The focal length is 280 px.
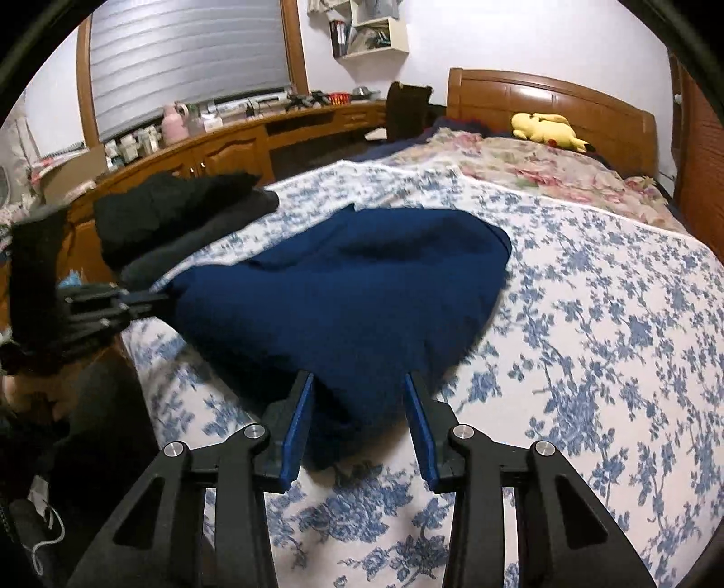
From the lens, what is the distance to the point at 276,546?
12.7 cm

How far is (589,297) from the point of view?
0.291 metres

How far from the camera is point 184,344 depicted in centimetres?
26.0

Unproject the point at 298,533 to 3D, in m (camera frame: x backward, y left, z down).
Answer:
(-0.135, 0.039, 0.142)

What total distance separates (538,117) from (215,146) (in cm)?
165.3

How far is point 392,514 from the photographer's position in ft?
0.477

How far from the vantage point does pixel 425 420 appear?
84 mm

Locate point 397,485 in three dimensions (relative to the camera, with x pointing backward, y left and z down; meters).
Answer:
(-0.162, -0.025, 0.117)

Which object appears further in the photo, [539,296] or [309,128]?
[309,128]

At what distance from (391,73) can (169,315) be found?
2029mm

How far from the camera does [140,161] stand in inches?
30.12

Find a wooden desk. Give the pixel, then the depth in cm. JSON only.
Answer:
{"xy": [217, 145], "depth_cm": 99.5}

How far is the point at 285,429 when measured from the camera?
7.8 cm

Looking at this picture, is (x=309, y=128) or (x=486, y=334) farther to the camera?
(x=309, y=128)

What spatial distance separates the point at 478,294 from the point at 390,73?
1964 mm

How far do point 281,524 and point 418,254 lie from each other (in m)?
0.253

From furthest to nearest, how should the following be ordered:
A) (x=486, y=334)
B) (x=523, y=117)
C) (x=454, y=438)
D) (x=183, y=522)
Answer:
(x=523, y=117), (x=486, y=334), (x=454, y=438), (x=183, y=522)

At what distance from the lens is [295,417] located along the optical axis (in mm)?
84
